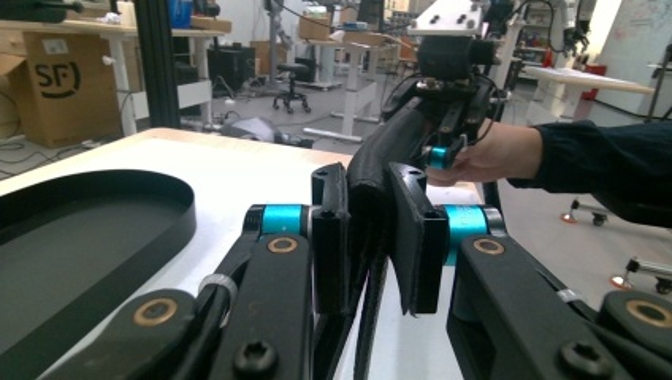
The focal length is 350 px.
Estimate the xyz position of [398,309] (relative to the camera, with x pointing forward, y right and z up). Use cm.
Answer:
(25.5, 4.6, -8.9)

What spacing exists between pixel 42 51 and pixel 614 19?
195.39 inches

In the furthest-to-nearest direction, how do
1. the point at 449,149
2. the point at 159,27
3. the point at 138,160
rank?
the point at 159,27 > the point at 138,160 > the point at 449,149

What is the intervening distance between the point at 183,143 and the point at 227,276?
0.528 meters

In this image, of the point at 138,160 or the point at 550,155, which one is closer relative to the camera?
the point at 550,155

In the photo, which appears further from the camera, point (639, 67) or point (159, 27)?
point (639, 67)

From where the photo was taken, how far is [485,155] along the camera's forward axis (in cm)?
33.1

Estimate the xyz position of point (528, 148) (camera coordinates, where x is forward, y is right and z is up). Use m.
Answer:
(0.349, 0.196, 0.043)

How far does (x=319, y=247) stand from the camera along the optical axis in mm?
82

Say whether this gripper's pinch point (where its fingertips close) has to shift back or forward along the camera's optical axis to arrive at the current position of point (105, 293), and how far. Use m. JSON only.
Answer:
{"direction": "forward", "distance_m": 0.104}

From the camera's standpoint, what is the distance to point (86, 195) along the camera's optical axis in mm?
348

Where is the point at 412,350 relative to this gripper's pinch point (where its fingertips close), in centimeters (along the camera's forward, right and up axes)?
(10.9, 4.0, -9.7)

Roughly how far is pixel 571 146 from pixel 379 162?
1.051 feet

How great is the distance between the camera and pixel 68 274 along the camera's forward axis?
0.256 m

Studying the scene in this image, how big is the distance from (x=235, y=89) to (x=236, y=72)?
18.1cm

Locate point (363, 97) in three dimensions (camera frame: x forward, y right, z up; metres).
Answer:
(2.875, 0.229, 0.775)

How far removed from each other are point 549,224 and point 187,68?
8.199ft

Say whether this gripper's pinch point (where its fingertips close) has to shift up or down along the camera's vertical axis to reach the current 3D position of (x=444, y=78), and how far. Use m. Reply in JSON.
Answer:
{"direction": "up", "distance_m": 0.100}

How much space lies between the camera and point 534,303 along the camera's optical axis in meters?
0.056

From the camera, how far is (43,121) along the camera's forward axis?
195.5cm

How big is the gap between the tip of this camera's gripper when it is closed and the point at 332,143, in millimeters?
2520

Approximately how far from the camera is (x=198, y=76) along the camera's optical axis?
2457 mm

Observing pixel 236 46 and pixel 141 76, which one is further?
pixel 236 46

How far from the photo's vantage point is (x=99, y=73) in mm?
2111

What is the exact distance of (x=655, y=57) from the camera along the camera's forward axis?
10.097 ft

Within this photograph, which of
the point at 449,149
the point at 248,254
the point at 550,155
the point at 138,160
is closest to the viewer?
the point at 248,254

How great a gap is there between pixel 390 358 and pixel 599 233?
2.066 meters
